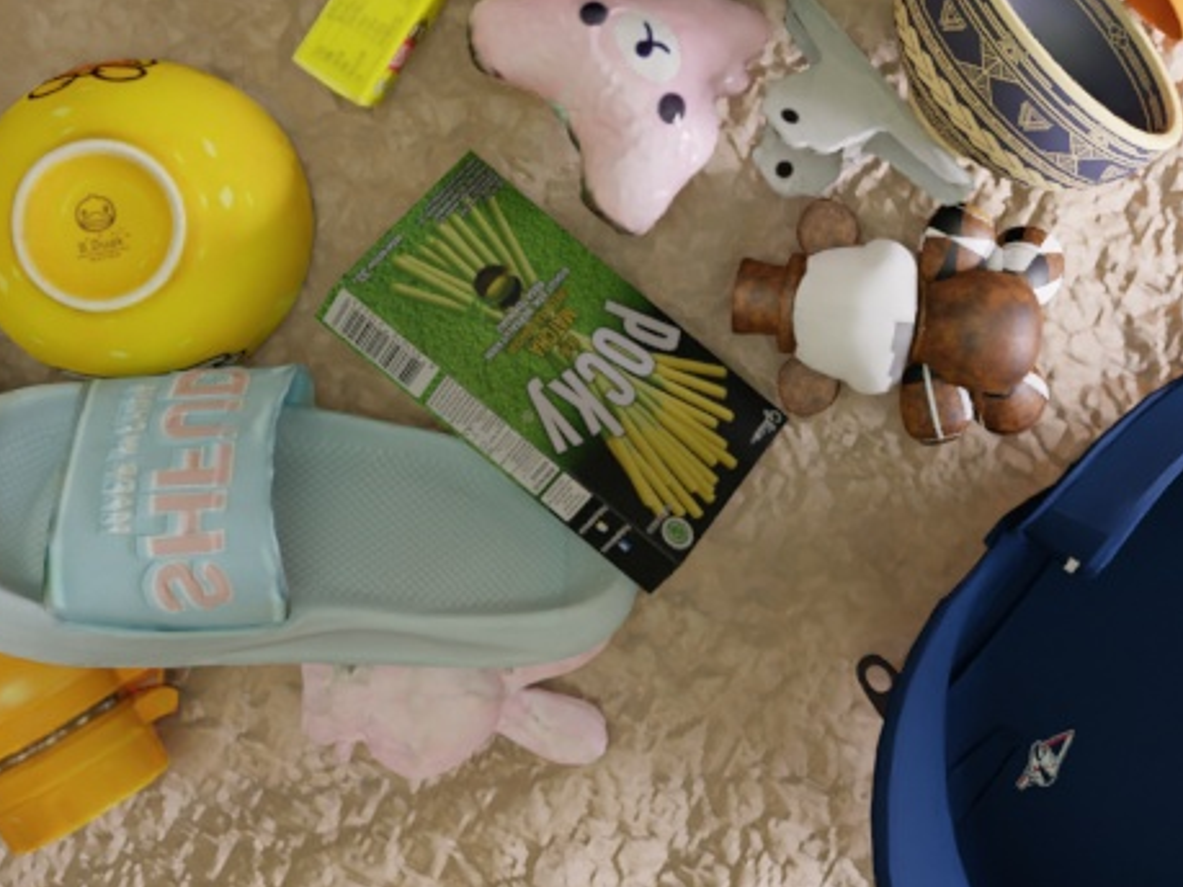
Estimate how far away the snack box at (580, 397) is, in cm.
81.9
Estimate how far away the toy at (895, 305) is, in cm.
83.6
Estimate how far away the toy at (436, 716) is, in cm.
83.7
